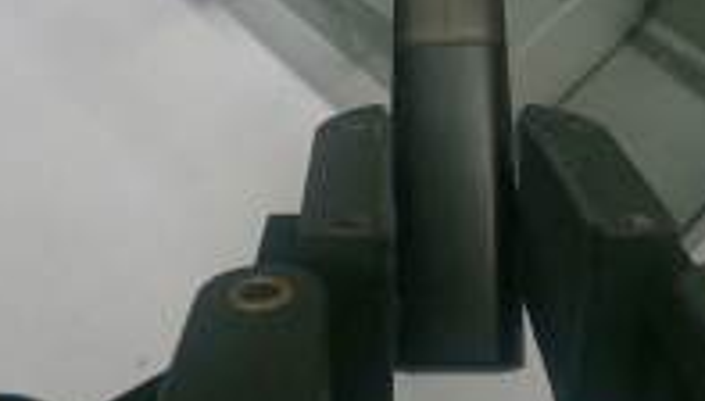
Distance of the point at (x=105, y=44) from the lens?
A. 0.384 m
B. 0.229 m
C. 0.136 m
B
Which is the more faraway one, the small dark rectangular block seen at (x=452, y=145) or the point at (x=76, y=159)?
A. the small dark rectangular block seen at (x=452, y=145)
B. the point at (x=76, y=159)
B
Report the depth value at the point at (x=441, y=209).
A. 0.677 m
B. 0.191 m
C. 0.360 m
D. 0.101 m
D
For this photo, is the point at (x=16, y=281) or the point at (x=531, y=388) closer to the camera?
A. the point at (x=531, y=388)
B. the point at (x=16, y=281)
A
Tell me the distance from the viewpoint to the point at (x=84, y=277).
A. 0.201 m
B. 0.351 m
A
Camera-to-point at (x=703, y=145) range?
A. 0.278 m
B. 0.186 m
B
